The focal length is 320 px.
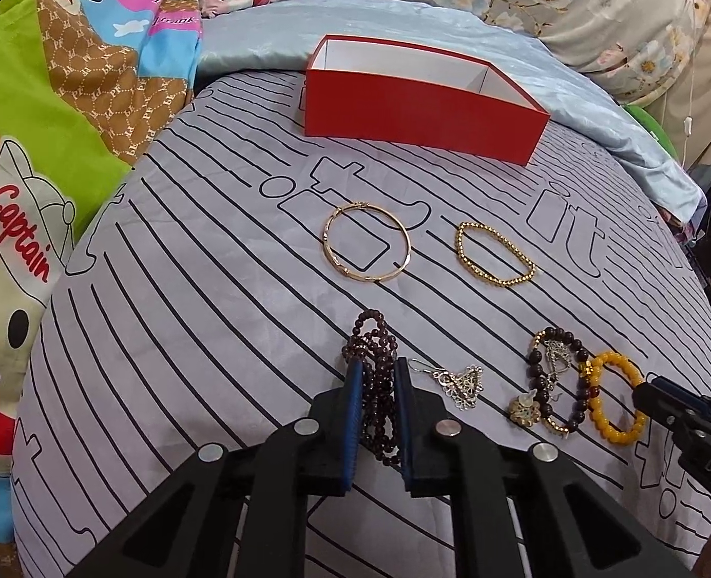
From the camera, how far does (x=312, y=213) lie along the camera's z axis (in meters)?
0.203

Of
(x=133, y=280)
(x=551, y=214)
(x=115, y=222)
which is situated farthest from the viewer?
(x=551, y=214)

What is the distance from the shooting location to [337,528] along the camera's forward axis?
0.107 meters

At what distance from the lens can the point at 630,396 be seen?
14.7cm

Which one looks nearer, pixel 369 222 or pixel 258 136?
pixel 369 222

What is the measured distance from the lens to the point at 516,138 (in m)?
0.253

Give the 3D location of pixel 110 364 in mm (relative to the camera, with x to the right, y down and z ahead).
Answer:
(-135, 41, 131)

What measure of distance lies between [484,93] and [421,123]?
202 mm

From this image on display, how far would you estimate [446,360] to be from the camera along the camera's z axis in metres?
0.158

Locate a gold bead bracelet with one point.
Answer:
[495, 254]

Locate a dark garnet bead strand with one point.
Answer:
(372, 357)

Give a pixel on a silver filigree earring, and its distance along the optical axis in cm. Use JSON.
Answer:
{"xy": [462, 387], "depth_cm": 14.9}

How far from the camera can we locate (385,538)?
0.105 m

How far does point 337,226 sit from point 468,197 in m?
0.110

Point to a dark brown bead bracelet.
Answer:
[562,377]

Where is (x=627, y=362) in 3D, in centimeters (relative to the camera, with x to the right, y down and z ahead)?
(19.0, 5.4, 15.7)

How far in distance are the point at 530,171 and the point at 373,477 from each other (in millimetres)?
308

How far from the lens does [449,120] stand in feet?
0.799

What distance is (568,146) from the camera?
0.340 meters

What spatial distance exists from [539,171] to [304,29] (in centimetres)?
46.3

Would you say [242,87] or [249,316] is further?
[242,87]

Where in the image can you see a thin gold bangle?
(367, 241)

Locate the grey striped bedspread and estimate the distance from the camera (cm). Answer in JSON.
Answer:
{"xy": [213, 310], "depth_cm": 15.8}
